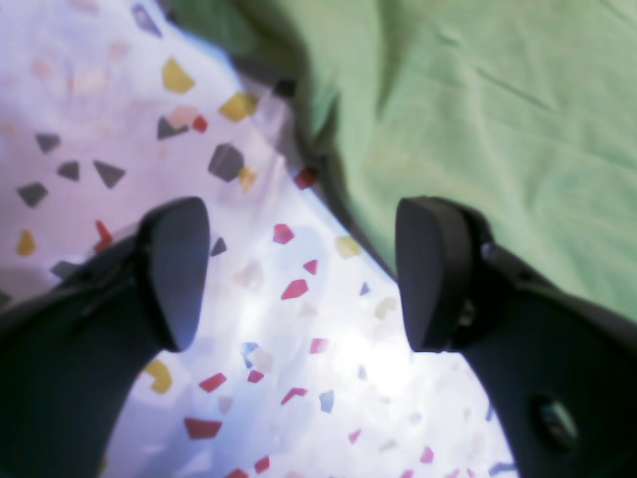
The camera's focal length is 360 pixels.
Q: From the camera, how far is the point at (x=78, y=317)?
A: 64 mm.
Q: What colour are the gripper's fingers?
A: Black or dark grey
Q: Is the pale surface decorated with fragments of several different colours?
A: Yes, the pale surface is decorated with fragments of several different colours.
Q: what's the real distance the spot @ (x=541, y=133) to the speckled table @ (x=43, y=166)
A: 226 mm.
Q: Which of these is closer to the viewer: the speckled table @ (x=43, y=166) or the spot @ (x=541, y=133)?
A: The speckled table.
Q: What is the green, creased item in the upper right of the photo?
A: It is a piece of fabric, possibly a garment.
